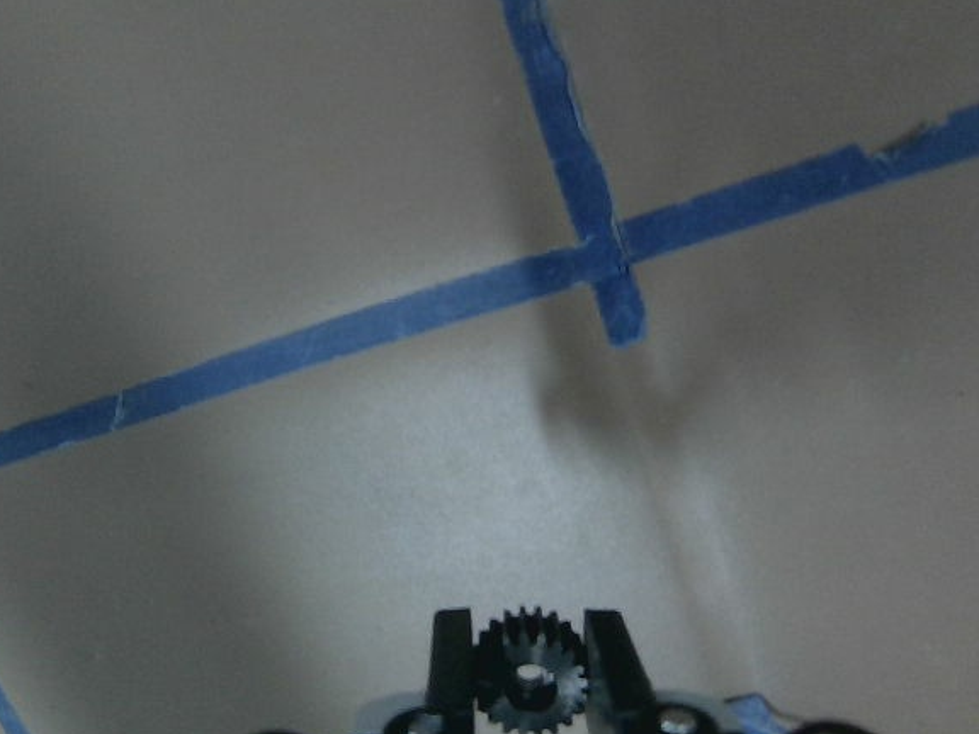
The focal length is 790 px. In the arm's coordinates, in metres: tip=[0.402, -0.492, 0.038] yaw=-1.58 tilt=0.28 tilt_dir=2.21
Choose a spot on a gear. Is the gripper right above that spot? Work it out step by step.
Gear: at (531, 656)
Where the gripper would land: (527, 659)
Error right in the image ≈ 0.003 m
Error up in the image ≈ 0.011 m
Image right, in the arm's axes = (cos(yaw), sin(yaw)) = (cos(-1.58), sin(-1.58)) = (-0.009, -1.000)
Image up, in the arm's axes = (-sin(yaw), cos(yaw)) = (1.000, -0.009)
Move = error right × image right + error up × image up = 0.003 × (-0.009, -1.000) + 0.011 × (1.000, -0.009) = (0.011, -0.003) m
New position = tip + move = (0.402, -0.492) + (0.011, -0.003) = (0.413, -0.495) m
Distance to move = √(0.011² + (-0.003)²) = 0.011 m
Lined up (within 0.02 m)? 0.011 < 0.02, so yes
